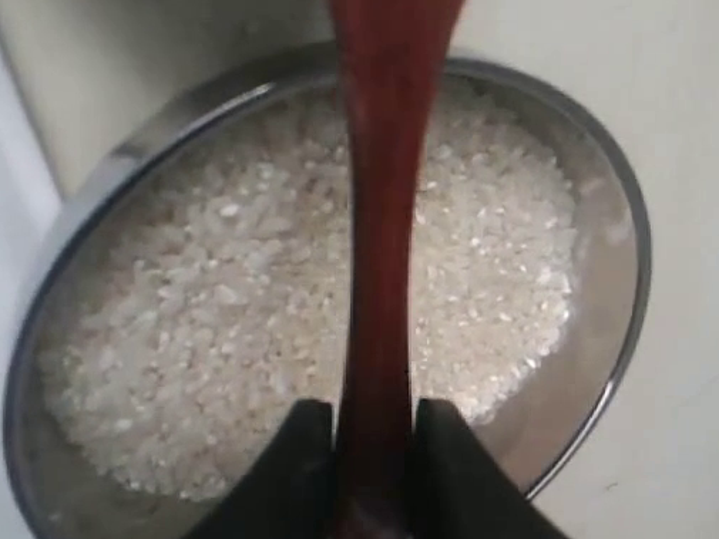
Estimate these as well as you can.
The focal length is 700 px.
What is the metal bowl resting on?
The metal bowl is resting on a pale, off-white surface.
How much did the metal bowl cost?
I can't tell the bowl's price from a photo.
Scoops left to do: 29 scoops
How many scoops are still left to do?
There are 29 scoops left to do.
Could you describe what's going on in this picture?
A shiny metal bowl holding white, rice-like grains sits on a pale surface. A long reddish-brown utensil runs down the middle of the view in front of it, and the dark tips of a gripper show at the bottom edge. The picture is somewhat blurry.
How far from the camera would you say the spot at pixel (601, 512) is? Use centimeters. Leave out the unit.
33.3
